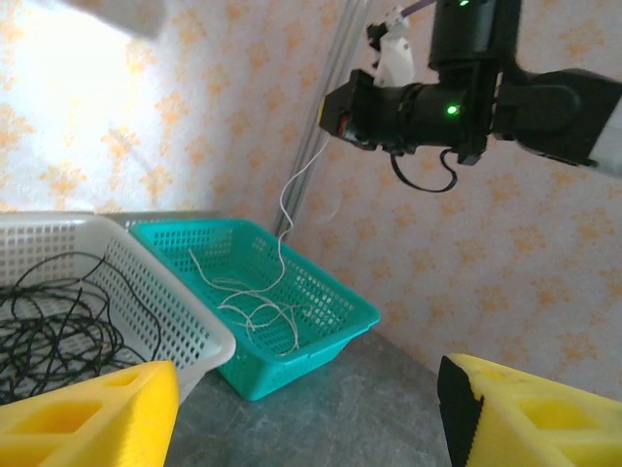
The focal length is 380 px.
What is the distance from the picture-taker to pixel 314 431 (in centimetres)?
48.2

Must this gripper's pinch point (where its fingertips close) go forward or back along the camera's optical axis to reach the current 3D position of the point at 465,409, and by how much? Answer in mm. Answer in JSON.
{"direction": "back", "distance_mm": 17}

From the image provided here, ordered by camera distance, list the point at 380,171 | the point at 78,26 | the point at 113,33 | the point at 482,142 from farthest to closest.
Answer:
the point at 380,171
the point at 113,33
the point at 78,26
the point at 482,142

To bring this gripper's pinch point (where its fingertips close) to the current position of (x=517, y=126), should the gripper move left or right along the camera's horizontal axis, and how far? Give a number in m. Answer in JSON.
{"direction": "right", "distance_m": 0.157}

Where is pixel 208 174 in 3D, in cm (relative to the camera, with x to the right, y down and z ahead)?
(-18.6, -11.4, 72.6)

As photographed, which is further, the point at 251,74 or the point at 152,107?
the point at 251,74

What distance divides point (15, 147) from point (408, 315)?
2.321ft

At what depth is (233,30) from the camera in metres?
0.622

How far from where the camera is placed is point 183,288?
0.481 metres

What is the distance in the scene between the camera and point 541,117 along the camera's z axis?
0.275 meters

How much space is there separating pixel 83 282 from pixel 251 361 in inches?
11.94

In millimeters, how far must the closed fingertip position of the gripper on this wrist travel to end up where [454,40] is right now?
312

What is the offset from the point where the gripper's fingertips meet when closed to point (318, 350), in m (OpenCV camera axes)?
(0.013, 0.105, 0.367)

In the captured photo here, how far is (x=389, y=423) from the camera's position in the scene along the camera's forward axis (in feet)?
1.768

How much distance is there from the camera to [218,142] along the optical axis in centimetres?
70.8

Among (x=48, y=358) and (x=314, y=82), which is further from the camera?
(x=314, y=82)

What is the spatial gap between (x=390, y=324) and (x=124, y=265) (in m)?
0.531

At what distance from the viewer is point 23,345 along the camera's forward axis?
1.427ft

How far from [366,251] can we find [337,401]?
14.14 inches

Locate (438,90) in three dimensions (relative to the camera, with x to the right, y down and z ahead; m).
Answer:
(0.115, -0.124, 0.329)

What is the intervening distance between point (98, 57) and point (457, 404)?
1.918ft

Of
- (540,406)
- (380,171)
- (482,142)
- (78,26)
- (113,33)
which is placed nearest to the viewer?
(540,406)

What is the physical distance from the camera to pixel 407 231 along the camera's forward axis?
0.770 meters

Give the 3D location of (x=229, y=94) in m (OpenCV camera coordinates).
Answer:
(-0.136, -0.247, 0.676)

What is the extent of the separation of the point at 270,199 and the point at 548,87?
2.206ft

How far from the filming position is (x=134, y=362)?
1.542ft

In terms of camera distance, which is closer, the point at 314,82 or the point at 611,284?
the point at 611,284
